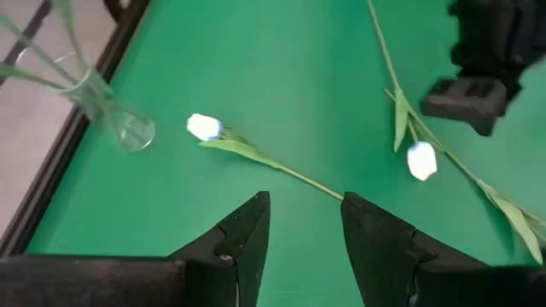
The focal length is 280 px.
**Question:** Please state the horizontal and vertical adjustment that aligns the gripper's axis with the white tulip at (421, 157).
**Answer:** Go 186 mm to the right and 72 mm down.

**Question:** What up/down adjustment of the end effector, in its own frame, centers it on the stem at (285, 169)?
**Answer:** For the arm to point straight at the stem at (285, 169), its up/down shift in gripper coordinates is 94 mm down.

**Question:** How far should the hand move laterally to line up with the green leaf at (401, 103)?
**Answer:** 177 mm to the right, roughly.

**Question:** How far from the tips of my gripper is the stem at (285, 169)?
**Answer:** 278 mm.

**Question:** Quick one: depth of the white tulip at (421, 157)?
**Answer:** Roughly 370 mm.

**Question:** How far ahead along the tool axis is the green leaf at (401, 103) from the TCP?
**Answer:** Roughly 318 mm ahead of the tips.

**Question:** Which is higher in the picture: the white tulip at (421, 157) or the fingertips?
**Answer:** In the picture, the white tulip at (421, 157) appears higher than the fingertips.

